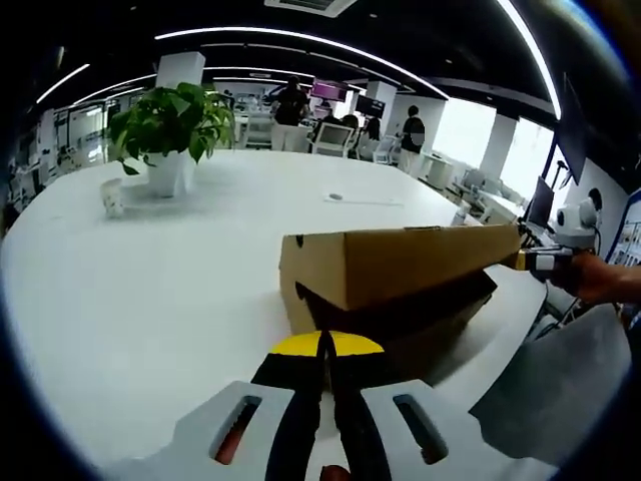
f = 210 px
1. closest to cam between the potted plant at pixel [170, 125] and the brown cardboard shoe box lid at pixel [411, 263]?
the brown cardboard shoe box lid
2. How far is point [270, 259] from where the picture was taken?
About 33.8 cm from the camera.
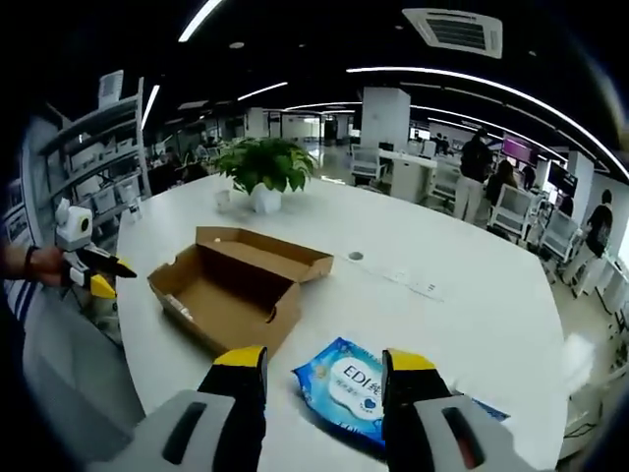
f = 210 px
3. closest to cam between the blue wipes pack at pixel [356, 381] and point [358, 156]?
the blue wipes pack at pixel [356, 381]
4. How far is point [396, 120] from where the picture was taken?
About 424.8 cm from the camera.
